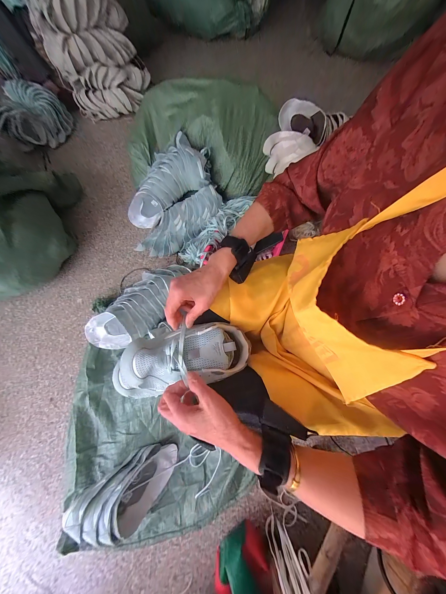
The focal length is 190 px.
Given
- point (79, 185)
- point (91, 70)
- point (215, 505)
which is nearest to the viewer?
point (215, 505)

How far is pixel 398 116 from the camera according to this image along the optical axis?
0.182 metres

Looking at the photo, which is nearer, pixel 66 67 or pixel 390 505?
pixel 390 505

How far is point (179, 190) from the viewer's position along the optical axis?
2.716ft

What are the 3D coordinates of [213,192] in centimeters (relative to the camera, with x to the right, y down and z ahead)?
(-4.0, -45.7, 81.7)

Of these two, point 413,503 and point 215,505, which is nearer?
point 413,503

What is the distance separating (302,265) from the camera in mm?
294

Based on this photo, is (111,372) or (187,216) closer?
(111,372)

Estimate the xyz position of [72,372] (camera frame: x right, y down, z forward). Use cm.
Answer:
(-60.9, 30.6, 75.8)

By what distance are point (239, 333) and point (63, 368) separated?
80.4 centimetres

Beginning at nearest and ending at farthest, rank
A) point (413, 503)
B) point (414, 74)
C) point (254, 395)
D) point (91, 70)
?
point (414, 74) < point (413, 503) < point (254, 395) < point (91, 70)

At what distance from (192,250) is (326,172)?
2.036ft

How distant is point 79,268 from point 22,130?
842 mm

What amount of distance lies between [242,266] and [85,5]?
37.04 inches

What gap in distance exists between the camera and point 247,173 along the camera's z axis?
81.3 centimetres

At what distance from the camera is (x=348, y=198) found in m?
0.240

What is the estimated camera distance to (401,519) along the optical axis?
185 mm

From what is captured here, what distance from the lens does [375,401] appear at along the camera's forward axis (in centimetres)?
22.1

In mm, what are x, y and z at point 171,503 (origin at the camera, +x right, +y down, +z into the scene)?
(-176, 701, 636)

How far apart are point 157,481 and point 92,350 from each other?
1.728ft

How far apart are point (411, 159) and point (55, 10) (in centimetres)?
114.0

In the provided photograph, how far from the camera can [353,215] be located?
9.59 inches

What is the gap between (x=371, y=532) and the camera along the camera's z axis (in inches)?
7.54
